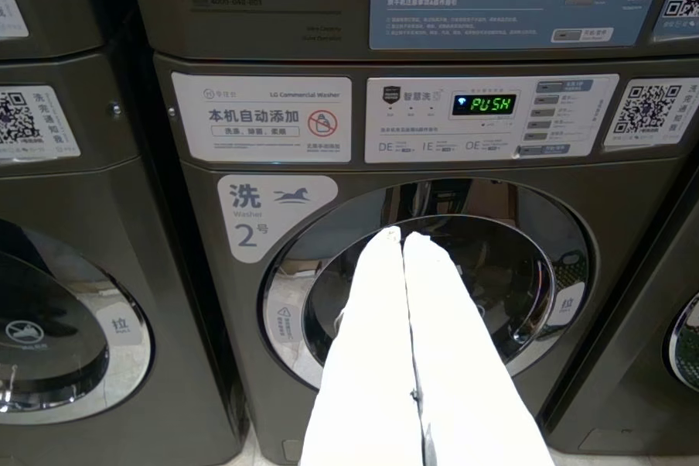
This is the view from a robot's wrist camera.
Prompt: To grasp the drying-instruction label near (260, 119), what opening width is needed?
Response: 9.8 cm

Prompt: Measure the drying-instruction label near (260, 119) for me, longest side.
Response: 18.7 cm

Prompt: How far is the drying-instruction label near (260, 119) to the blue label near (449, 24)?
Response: 22.1 cm

